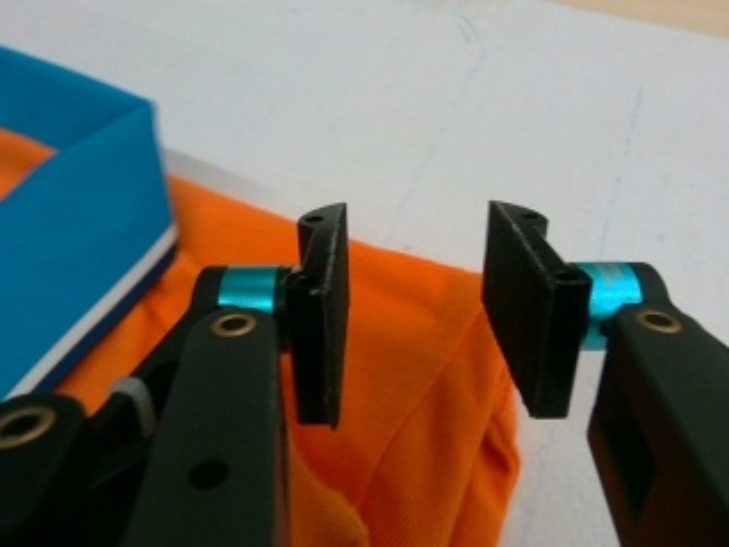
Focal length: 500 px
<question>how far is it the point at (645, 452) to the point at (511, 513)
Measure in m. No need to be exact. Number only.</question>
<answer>0.08</answer>
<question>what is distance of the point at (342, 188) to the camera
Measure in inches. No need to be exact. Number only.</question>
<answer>8</answer>
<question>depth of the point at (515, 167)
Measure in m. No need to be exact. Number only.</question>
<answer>0.19</answer>
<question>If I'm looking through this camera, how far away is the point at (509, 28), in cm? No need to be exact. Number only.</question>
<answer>24</answer>
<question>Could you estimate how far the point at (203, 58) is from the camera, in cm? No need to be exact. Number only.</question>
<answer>24</answer>
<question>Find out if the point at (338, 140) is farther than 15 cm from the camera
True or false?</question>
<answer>True.</answer>
